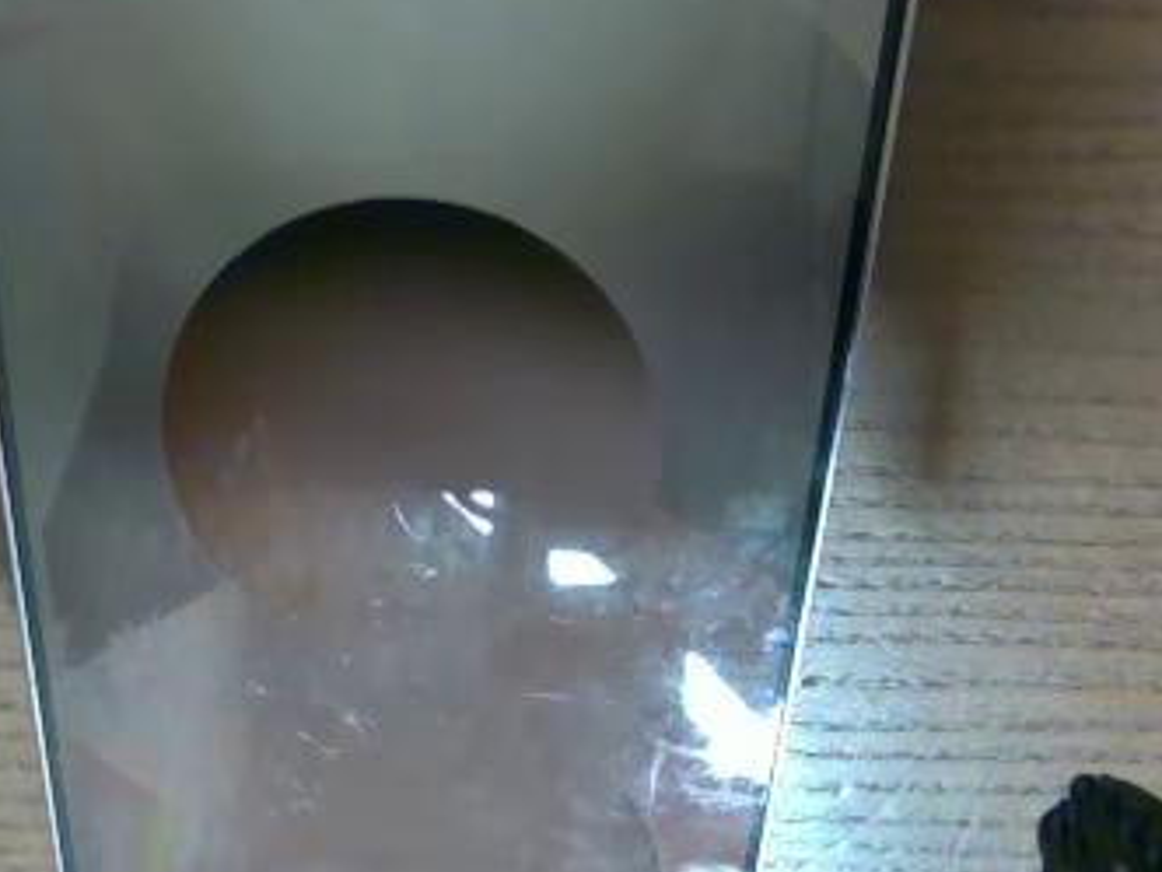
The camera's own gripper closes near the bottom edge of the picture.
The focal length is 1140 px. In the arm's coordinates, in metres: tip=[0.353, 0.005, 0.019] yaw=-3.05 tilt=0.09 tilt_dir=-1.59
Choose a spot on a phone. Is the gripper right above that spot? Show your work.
Phone: at (428, 85)
Going straight down, the gripper lands at: (491, 696)
Error right in the image ≈ -0.006 m
Error up in the image ≈ 0.060 m
Image right, in the arm's axes = (cos(yaw), sin(yaw)) = (cos(-3.05), sin(-3.05)) = (-0.996, -0.091)
Image up, in the arm's axes = (-sin(yaw), cos(yaw)) = (0.091, -0.996)
Move = error right × image right + error up × image up = -0.006 × (-0.996, -0.091) + 0.060 × (0.091, -0.996) = (0.011, -0.059) m
Goal = tip + move = (0.353, 0.005) + (0.011, -0.059) = (0.364, -0.054) m
Distance to move = √(0.011² + (-0.059)²) = 0.060 m
Lined up (within 0.02 m)? 0.060 ≥ 0.02, so no
